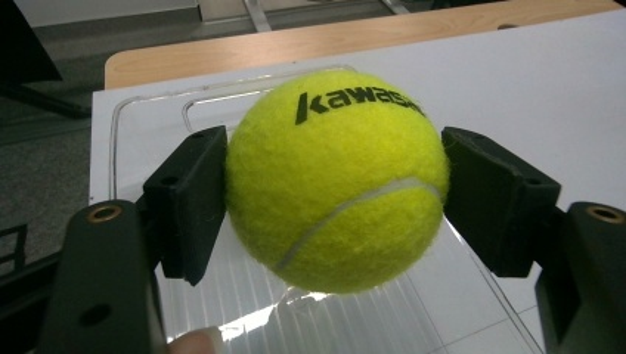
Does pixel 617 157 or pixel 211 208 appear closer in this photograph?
pixel 211 208

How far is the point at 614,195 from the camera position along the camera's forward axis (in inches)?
10.77

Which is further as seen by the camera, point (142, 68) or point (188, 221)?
point (142, 68)

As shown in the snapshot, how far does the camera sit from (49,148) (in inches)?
43.36

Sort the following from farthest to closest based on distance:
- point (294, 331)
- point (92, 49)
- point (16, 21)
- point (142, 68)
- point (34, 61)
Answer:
point (92, 49) > point (34, 61) > point (16, 21) > point (142, 68) > point (294, 331)

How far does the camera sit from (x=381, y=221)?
0.068 meters

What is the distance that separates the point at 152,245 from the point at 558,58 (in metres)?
0.501

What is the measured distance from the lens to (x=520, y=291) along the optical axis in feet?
0.711

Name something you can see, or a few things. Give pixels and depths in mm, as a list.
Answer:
- yellow tennis ball [335,183]: 66 mm

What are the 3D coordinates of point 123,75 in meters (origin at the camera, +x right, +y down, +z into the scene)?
(-0.215, -0.115, 0.361)

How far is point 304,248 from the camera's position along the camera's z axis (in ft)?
0.231

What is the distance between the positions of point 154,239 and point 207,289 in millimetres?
143

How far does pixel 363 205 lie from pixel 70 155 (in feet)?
4.360

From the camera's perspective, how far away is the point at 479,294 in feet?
0.698

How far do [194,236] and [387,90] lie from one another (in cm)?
5.8

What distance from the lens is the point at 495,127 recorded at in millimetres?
312

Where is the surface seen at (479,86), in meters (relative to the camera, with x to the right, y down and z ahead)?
(0.183, -0.100, 0.351)

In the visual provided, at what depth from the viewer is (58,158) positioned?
1.078m
